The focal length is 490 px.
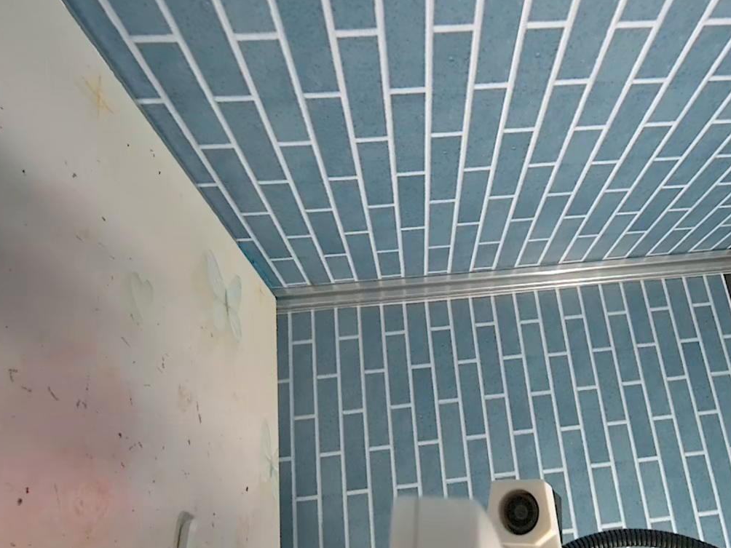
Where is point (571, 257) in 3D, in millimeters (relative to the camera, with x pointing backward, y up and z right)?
(-833, 23, 369)

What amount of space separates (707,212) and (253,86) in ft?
2.170

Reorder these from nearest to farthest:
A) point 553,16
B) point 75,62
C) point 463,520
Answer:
point 463,520
point 75,62
point 553,16

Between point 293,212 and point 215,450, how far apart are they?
30.0 centimetres

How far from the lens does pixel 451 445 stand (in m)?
0.778

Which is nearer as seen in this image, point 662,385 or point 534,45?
point 534,45

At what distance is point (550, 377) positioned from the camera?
0.799 meters

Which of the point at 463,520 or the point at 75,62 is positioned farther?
the point at 75,62

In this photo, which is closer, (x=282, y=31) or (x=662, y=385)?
(x=282, y=31)

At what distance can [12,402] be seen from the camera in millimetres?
291

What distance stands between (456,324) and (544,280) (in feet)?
0.583

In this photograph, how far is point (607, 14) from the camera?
16.68 inches

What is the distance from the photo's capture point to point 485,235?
0.748 m

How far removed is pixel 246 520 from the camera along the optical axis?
58.1 cm

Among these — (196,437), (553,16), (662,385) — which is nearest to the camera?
(553,16)

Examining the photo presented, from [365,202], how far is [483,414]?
38.5 cm

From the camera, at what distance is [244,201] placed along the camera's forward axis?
0.669 m

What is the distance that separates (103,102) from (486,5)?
304mm

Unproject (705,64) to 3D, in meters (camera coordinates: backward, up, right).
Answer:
(-0.461, 0.190, 0.334)

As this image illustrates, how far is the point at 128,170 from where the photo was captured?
0.450 meters

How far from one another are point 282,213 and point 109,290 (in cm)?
31.5

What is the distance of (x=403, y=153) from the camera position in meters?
0.583

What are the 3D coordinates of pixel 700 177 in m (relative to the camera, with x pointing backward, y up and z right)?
(-0.620, 0.122, 0.457)
